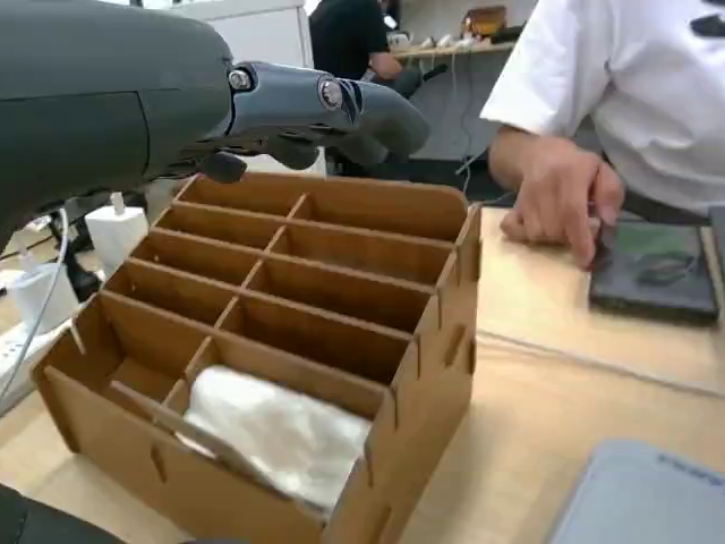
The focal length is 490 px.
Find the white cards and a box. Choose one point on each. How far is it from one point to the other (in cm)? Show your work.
White cards: at (280, 435), depth ≈ 21.0 cm
Box: at (428, 329), depth ≈ 21.4 cm
Difference across the image ≈ 7.9 cm
Depth difference = 21.4 - 21.0 = 0.4 cm
Straight-line distance = sqrt(difference across the image^2 + depth difference^2) = sqrt(7.9^2 + 0.4^2) = 7.9 cm
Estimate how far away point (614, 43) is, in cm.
61.9
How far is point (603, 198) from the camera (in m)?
0.448
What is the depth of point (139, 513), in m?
0.270
